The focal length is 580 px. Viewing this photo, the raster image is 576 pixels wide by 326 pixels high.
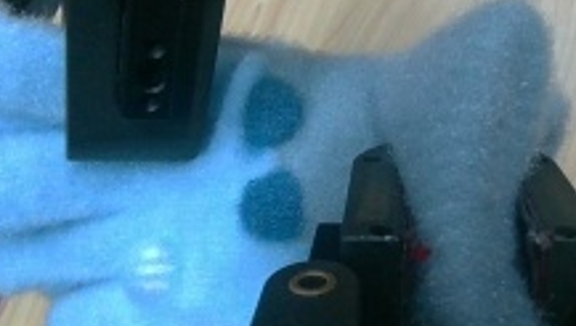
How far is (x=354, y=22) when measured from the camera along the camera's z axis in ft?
1.05

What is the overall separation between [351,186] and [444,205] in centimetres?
1.5

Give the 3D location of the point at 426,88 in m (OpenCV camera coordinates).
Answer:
(0.023, -0.012, 0.094)

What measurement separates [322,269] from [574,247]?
0.03m

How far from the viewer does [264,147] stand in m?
0.11

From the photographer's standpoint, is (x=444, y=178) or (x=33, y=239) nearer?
(x=444, y=178)

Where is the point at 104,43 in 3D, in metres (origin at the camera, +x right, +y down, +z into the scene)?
(-0.030, -0.020, 0.105)

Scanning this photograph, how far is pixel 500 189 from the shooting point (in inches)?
3.25

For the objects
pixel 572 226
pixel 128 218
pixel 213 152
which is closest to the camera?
pixel 572 226

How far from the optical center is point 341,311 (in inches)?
2.58

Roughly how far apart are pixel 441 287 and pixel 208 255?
0.177 feet

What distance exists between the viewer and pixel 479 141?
0.275ft

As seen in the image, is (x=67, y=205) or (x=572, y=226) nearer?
(x=572, y=226)

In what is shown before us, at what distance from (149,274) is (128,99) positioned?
0.141 feet

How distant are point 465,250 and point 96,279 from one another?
0.09 m

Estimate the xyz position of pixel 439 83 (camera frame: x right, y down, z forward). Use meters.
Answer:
(0.025, -0.013, 0.091)

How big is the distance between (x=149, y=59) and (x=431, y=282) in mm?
62

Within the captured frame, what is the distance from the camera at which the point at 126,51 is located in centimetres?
10.5

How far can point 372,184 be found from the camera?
89mm

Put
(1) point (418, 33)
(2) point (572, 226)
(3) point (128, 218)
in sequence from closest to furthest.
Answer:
(2) point (572, 226) < (3) point (128, 218) < (1) point (418, 33)

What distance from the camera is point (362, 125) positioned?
10.7 cm

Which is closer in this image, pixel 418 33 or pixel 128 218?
pixel 128 218

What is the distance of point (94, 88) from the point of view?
109mm
